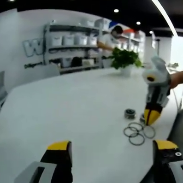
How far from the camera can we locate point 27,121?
1.068ft

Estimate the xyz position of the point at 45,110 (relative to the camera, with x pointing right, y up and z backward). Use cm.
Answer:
(-20.8, -8.1, -39.8)

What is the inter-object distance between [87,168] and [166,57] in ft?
17.519

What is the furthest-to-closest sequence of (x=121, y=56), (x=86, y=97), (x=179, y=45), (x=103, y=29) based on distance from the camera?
(x=179, y=45) > (x=103, y=29) > (x=121, y=56) > (x=86, y=97)

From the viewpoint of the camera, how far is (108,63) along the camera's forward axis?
1.518 metres

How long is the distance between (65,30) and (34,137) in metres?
2.713

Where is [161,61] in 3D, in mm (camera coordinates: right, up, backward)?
(183, 85, -208)

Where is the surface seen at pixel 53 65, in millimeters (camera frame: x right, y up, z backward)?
(-538, 357, -1275)

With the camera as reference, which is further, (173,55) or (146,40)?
(146,40)

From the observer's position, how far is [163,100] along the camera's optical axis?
0.218 meters

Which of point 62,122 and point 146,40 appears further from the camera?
point 146,40

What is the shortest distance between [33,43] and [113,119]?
268.3 cm

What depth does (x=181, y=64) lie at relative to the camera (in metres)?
2.983

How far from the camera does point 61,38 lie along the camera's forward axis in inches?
74.58

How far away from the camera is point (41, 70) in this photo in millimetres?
1208

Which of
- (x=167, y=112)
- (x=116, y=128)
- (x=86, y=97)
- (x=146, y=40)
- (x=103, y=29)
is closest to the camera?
(x=116, y=128)

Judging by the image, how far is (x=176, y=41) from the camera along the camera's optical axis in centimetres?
294.1

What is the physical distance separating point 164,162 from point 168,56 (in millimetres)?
5319

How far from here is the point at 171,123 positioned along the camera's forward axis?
244 millimetres

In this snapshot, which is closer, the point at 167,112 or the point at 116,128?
the point at 116,128

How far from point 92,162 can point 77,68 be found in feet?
7.753

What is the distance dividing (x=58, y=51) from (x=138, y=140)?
9.028 feet

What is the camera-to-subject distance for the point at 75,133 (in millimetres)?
266
